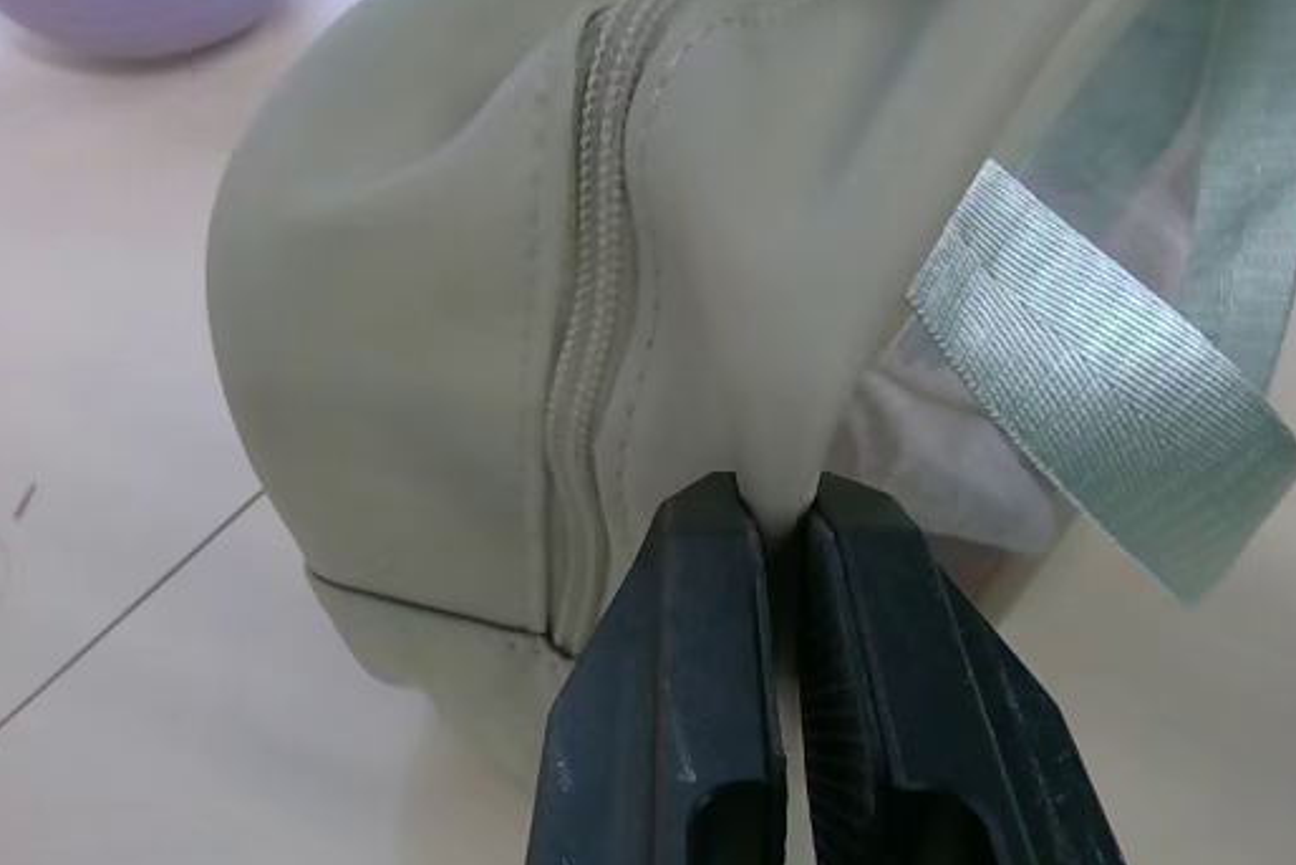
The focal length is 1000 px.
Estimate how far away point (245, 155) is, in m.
0.115
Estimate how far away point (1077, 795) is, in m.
0.062
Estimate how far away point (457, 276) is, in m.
0.106
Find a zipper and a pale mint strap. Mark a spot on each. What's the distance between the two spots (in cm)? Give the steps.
Zipper: pixel (621, 34), depth: about 9.6 cm
Pale mint strap: pixel (1125, 407), depth: about 10.3 cm
Offset across the image: about 6.3 cm
Depth offset = 10.3 - 9.6 = 0.7 cm
Straight-line distance = sqrt(offset across the image^2 + depth offset^2) = sqrt(6.3^2 + 0.7^2) = 6.3 cm
